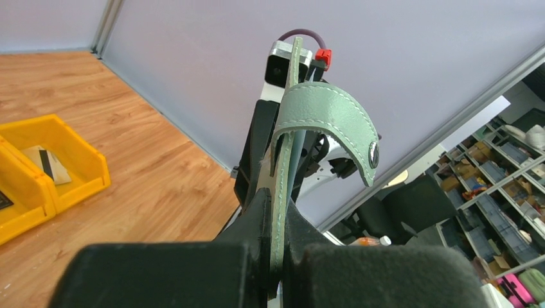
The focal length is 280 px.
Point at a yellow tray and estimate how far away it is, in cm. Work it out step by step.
Position in the image: (44, 131)
Endpoints: (12, 122), (58, 213)
Apparent span = sqrt((58 - 12)^2 + (213 - 122)^2) = 102 px
True span: about 19.0 cm
Depth = focal length * true span / apparent span = 280 * 19.0 / 102 = 52.2 cm
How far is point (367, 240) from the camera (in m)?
0.902
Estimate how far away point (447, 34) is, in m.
0.698
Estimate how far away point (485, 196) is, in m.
4.708
